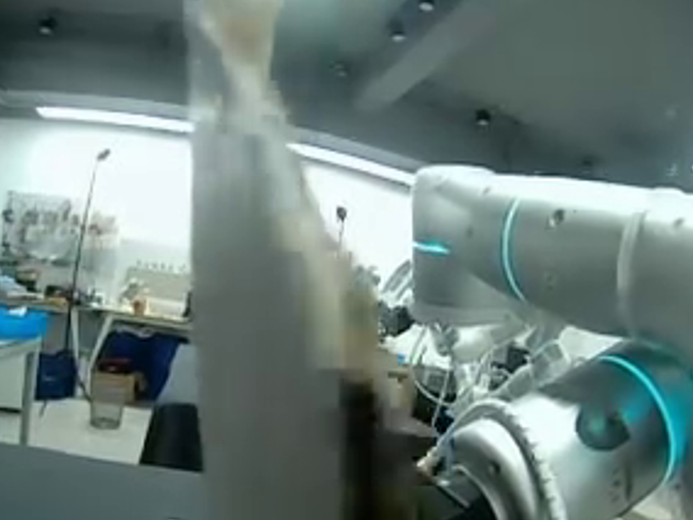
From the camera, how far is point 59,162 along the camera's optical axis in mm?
4303

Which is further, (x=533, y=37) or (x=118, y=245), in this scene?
(x=118, y=245)

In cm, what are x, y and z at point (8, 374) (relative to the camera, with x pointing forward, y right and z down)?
(291.7, -231.2, 69.9)

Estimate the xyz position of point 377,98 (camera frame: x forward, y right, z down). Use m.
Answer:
(4.366, 0.307, -1.421)

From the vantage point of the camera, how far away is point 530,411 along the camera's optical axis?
267mm

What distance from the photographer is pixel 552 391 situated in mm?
280

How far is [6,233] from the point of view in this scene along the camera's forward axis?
4.04 meters

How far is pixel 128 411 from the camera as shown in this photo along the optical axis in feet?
11.79

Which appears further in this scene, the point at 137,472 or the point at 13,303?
the point at 13,303

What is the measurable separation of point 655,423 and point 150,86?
4.57 metres

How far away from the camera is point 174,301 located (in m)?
4.40

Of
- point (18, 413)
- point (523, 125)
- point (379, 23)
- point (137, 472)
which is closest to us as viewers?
point (137, 472)

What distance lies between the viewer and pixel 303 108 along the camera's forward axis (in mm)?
4518

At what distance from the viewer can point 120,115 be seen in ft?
14.12

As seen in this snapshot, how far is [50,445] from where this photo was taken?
2481 mm

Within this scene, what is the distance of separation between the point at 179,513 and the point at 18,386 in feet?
10.56

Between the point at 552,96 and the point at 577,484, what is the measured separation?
4.59 meters

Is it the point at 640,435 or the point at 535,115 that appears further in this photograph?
the point at 535,115

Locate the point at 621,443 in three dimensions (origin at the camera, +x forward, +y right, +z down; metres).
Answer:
(0.246, 0.159, 0.089)

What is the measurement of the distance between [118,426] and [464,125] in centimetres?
415.4

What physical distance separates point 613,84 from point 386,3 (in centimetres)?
187.0

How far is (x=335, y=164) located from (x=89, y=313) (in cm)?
277.7

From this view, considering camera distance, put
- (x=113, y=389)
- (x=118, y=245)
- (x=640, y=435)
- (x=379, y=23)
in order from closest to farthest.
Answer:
(x=640, y=435)
(x=113, y=389)
(x=379, y=23)
(x=118, y=245)
